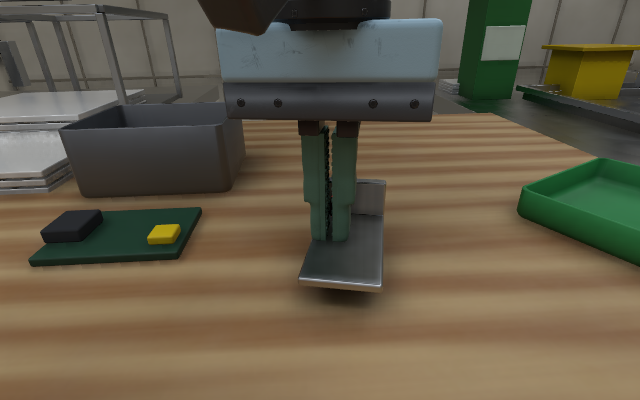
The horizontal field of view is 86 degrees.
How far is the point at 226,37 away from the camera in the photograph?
0.568 ft

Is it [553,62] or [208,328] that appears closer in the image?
[208,328]

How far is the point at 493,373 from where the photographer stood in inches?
6.77

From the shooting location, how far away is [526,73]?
2177mm

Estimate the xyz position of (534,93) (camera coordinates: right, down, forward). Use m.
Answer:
(0.542, -0.269, 0.870)

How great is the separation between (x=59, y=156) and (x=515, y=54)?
1.00m

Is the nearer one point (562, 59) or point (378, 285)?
point (378, 285)

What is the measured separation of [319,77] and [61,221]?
0.25 metres

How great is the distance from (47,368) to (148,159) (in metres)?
0.21

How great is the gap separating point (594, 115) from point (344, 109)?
780 millimetres

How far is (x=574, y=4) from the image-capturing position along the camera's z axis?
2020 millimetres

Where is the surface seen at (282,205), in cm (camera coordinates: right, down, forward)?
(-3.7, 0.5, 34.4)

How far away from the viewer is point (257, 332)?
199 mm

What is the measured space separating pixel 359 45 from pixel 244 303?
0.541 feet

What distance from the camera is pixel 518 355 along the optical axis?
0.18 meters

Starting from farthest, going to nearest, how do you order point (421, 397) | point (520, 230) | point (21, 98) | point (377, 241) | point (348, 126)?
point (21, 98)
point (520, 230)
point (377, 241)
point (348, 126)
point (421, 397)

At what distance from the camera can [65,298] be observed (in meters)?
0.23

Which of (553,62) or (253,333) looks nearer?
(253,333)

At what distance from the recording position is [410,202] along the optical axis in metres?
0.34

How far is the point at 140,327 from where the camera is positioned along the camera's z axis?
204 millimetres

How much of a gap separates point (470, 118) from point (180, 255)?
0.59 m

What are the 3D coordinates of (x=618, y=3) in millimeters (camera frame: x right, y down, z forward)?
(1762, -1160, 2032)

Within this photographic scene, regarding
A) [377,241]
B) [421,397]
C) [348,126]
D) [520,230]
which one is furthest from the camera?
[520,230]
